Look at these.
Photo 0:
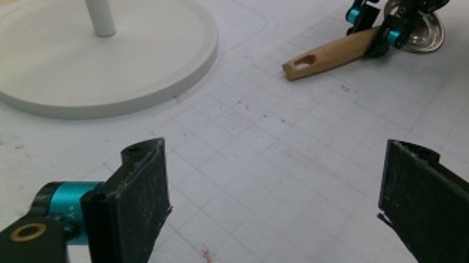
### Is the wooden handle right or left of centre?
right

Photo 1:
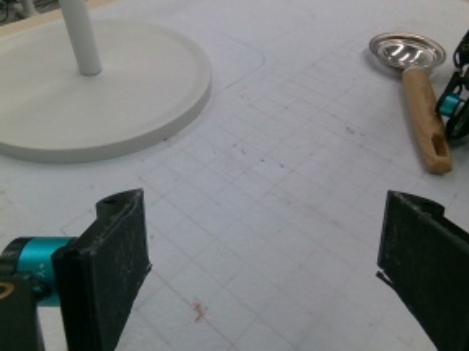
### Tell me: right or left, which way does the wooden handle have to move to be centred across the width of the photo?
left

